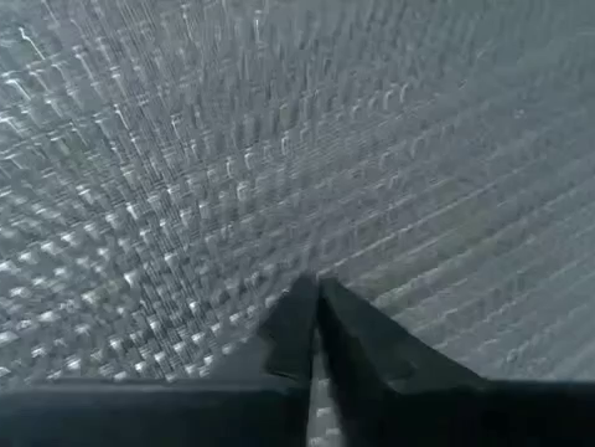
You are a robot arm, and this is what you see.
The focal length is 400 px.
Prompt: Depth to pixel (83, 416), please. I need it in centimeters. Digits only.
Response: 3.4

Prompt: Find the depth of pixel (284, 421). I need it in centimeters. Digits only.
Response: 3.5

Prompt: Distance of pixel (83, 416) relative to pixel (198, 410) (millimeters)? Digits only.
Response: 10

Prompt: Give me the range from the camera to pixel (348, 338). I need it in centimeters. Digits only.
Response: 7.6

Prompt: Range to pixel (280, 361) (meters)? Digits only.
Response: 0.062

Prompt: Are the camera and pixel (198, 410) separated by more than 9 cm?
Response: Nope.

